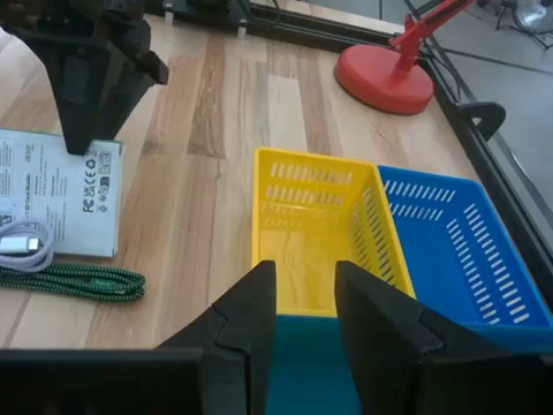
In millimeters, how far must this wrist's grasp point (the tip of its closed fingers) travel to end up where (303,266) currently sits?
216

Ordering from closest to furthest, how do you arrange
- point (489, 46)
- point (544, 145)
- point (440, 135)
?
1. point (440, 135)
2. point (544, 145)
3. point (489, 46)

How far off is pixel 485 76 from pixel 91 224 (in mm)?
3523

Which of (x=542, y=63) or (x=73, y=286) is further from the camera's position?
(x=542, y=63)

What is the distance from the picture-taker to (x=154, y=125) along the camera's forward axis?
0.396 metres

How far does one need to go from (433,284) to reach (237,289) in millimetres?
306

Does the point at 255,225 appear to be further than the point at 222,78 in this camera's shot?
No

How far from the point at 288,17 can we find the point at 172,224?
17.82 inches

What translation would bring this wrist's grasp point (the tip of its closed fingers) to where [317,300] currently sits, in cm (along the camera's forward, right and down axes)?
(19.5, 2.4, 5.6)

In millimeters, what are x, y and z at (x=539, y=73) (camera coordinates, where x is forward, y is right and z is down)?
(3424, 2387, -1218)

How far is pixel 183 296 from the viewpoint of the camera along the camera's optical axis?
0.920 ft

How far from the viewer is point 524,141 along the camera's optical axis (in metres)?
2.533

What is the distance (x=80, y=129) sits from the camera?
24.7 centimetres

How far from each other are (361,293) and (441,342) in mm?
24

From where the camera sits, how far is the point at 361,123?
0.493 meters

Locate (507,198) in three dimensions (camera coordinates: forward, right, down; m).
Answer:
(0.436, 0.267, -0.010)

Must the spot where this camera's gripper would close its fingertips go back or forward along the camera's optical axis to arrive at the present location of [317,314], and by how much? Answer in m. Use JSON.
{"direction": "forward", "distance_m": 0.113}

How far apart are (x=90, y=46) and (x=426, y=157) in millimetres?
397

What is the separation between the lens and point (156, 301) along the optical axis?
0.273 meters

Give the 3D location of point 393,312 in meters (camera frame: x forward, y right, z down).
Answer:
(0.073, 0.023, 0.020)

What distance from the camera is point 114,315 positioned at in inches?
10.20

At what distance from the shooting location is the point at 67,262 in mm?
275

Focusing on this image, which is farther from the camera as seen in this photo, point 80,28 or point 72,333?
point 72,333

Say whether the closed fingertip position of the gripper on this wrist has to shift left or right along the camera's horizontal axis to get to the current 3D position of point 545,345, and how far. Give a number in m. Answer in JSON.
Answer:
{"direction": "right", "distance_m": 0.181}

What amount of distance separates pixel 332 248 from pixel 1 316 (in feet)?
0.835

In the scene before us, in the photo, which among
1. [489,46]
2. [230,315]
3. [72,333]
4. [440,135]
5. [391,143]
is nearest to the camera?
[230,315]

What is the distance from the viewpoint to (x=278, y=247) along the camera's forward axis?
1.082ft
